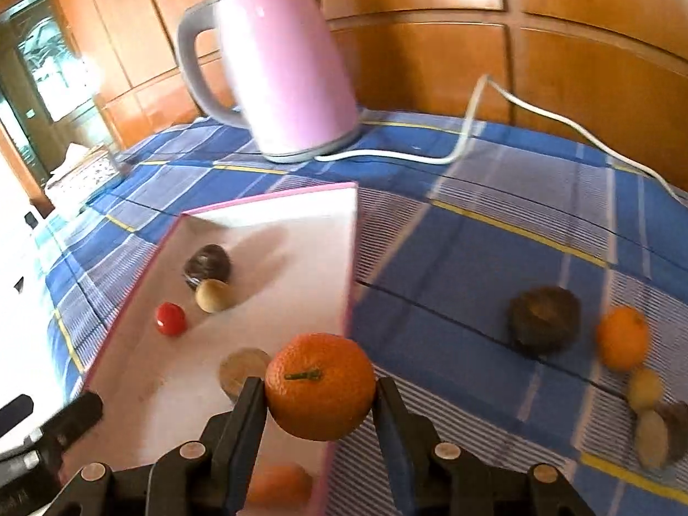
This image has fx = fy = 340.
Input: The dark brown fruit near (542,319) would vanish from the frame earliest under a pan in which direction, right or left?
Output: left
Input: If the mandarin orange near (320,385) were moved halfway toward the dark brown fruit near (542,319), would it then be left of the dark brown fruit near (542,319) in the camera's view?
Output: yes
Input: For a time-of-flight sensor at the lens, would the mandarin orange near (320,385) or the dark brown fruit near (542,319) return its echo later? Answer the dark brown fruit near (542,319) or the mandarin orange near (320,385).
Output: the dark brown fruit
